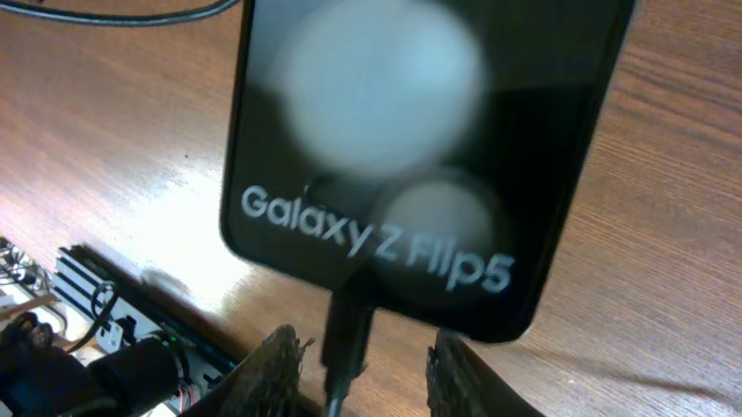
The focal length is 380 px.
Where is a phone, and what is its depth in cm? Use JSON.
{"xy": [415, 109], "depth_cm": 6.9}
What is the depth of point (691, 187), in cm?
22.8
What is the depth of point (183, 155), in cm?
38.1
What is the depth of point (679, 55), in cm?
22.6
